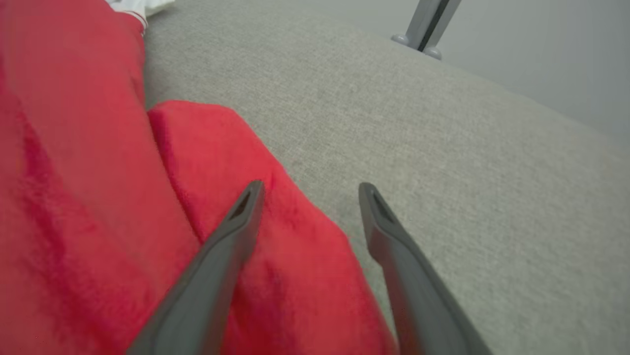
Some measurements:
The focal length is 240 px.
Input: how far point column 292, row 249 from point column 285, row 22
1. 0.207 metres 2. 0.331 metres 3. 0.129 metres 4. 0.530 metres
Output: 1
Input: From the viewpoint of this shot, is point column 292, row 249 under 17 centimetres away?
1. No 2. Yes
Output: 2
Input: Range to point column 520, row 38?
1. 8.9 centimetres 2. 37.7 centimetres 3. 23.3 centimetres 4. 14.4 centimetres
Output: 2
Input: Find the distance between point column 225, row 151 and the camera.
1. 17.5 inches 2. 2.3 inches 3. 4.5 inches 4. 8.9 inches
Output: 3
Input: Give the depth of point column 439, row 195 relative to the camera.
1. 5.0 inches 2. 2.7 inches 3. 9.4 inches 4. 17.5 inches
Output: 1
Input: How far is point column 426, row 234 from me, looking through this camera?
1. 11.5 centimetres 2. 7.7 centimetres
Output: 1
